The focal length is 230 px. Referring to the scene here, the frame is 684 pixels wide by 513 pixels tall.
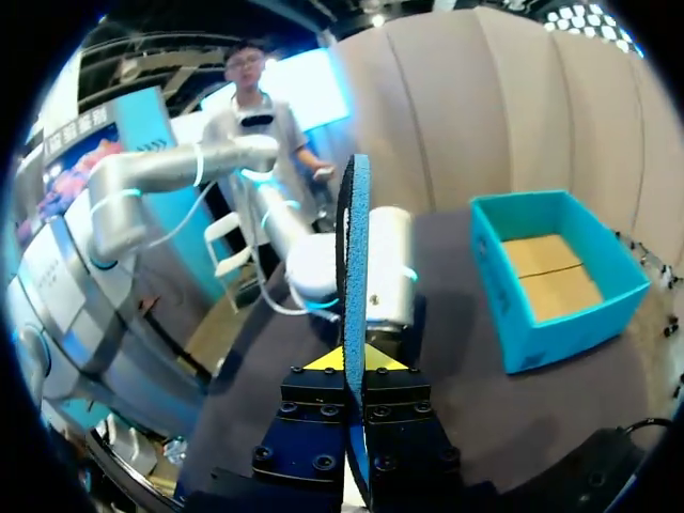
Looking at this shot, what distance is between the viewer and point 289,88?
1.222 metres

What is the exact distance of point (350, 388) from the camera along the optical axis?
8.1 centimetres

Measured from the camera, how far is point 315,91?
128.4 cm

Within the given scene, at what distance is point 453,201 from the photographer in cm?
164.3

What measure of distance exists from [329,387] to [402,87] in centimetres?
177.1

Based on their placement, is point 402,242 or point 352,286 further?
point 402,242

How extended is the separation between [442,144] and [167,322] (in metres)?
2.919

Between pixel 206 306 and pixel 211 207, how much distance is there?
3.799 ft

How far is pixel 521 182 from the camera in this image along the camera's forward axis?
1277 millimetres

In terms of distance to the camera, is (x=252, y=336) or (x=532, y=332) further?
(x=252, y=336)

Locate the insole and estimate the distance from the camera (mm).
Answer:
(354, 255), 79 mm

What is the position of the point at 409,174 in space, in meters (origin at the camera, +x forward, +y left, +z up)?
(1.664, -0.419, 0.702)

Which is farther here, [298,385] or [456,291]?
[456,291]

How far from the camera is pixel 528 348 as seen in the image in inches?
8.93

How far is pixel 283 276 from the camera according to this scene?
724 millimetres

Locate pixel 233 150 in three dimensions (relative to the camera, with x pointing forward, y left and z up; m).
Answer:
(0.421, 0.289, 0.263)

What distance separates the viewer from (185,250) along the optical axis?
74.89 inches

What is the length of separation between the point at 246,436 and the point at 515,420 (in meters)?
0.480
